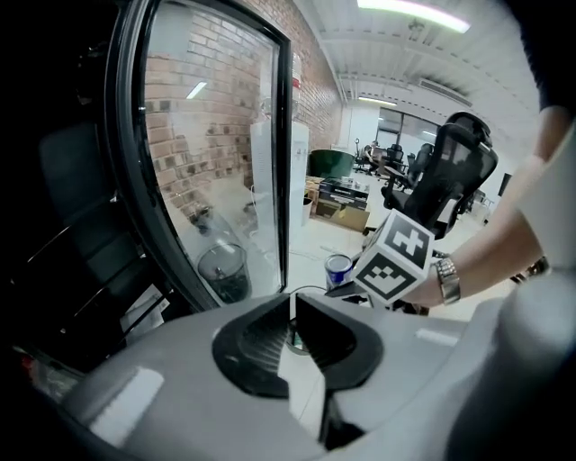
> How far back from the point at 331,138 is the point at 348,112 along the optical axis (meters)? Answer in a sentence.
With the point at 331,138 set to zero depth, the point at 348,112 sits at 0.47 m.
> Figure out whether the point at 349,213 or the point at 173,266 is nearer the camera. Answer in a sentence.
Of the point at 173,266 and the point at 349,213, nearest the camera position is the point at 173,266.
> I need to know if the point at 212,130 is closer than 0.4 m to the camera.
Yes
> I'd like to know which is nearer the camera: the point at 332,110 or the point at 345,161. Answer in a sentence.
In the comparison between the point at 332,110 and the point at 345,161, the closer to the camera is the point at 345,161.
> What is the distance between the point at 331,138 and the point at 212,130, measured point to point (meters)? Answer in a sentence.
distance from the point at 331,138 to the point at 212,130 is roughly 3.67 m
